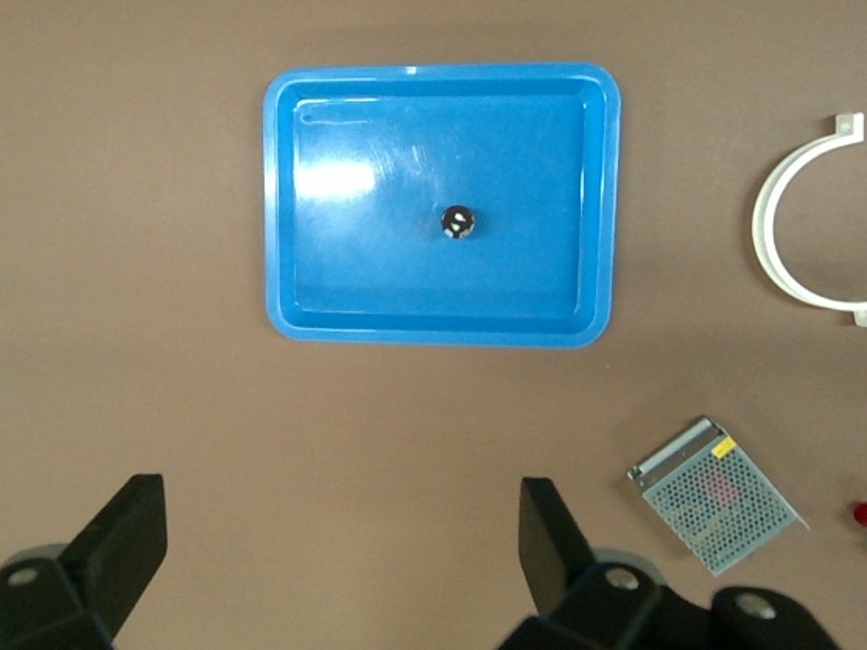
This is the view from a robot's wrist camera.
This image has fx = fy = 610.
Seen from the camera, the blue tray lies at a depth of 61.7 cm.
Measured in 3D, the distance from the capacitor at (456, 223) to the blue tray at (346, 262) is 12.8 cm.
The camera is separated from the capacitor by 55.1 cm.
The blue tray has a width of 33.4 cm.
